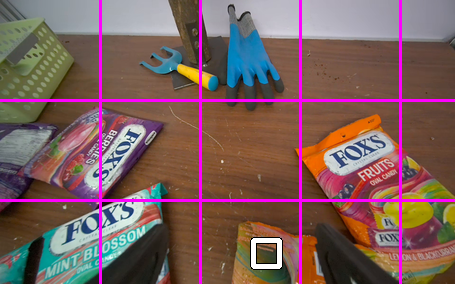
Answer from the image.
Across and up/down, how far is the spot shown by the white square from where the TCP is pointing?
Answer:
Right by 1.2 in, down by 3.0 in.
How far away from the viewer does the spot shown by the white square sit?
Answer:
6.3 in.
